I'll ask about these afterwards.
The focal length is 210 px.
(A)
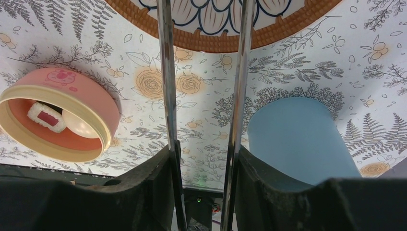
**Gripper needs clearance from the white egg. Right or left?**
Right.

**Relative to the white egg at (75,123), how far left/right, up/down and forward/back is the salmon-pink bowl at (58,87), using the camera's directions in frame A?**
1mm to the left, 37mm up, 25mm back.

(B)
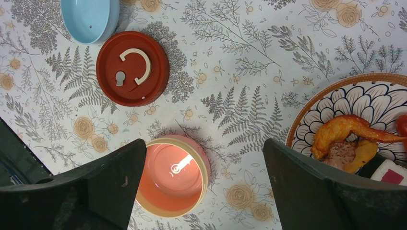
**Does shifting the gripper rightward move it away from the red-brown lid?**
Yes.

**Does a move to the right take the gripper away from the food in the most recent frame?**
No.

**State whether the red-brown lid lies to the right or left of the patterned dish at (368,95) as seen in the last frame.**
Left.

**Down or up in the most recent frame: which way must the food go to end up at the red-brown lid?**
Up.

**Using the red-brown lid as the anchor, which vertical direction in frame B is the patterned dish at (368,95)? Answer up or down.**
Down.

